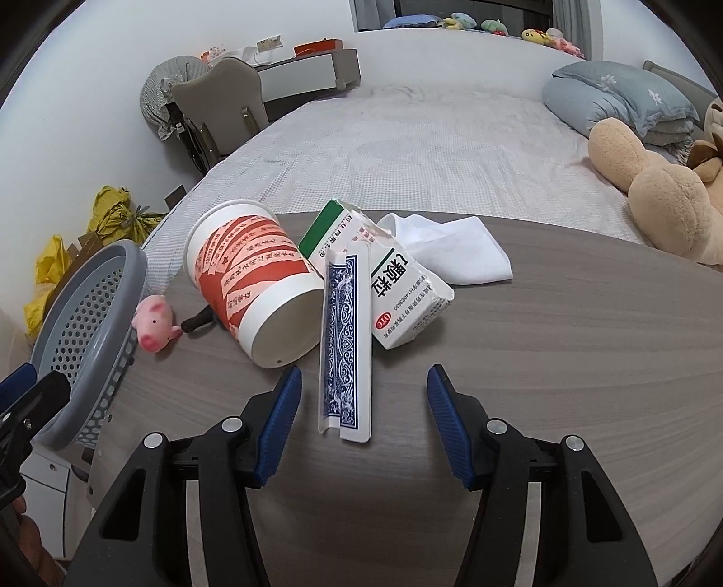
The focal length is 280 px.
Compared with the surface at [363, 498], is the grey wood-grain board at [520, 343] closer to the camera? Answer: no
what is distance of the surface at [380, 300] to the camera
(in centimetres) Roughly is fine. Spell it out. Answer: thirteen centimetres
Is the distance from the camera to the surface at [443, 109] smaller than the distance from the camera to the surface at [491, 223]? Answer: no
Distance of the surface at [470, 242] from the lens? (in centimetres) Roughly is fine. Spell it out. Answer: sixteen centimetres
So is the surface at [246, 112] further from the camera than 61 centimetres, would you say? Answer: yes
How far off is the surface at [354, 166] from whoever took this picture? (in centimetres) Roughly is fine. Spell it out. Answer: fifty centimetres
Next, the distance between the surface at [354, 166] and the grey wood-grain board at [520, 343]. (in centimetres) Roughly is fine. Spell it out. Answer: forty-eight centimetres
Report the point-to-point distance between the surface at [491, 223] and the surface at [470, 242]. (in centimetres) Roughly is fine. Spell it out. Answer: six centimetres
